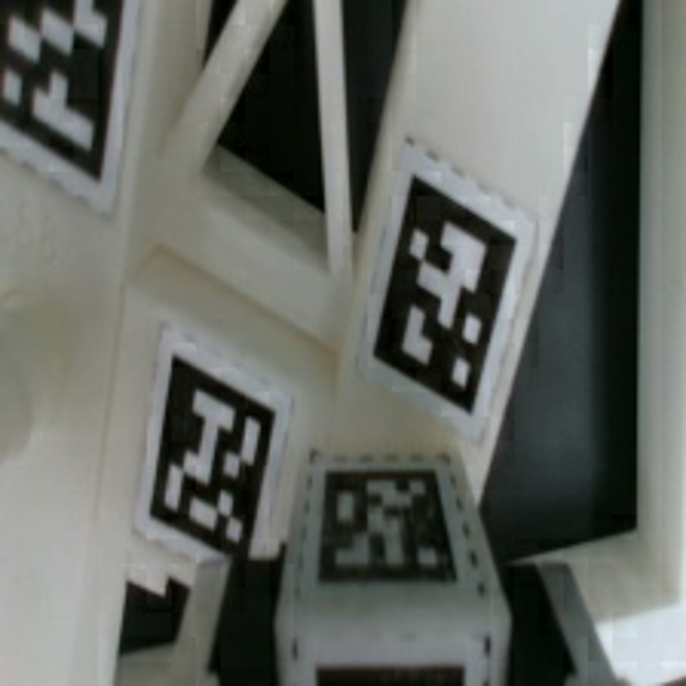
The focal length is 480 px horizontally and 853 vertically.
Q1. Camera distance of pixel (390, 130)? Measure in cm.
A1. 8 centimetres

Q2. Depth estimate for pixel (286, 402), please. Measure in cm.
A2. 9 centimetres

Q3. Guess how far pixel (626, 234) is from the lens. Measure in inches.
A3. 7 inches

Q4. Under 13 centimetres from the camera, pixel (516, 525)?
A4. No

